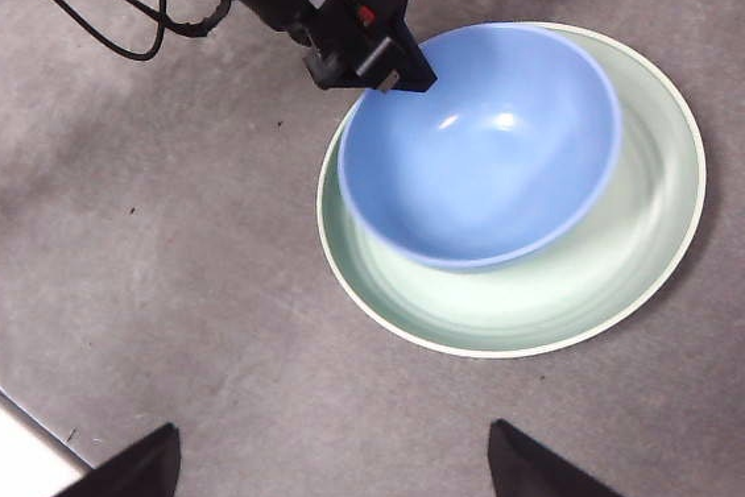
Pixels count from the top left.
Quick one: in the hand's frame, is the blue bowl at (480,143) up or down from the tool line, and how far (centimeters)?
Up 3.0 cm.
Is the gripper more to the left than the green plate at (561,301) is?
Yes.
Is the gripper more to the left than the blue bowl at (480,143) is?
Yes.
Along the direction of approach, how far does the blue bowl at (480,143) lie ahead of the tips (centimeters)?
Approx. 26.7 cm.
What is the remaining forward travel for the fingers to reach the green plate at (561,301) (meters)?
Approx. 0.186 m.
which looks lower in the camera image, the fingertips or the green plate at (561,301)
The fingertips.
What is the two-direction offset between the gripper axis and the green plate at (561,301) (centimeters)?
Right 11.9 cm, then down 4.2 cm.
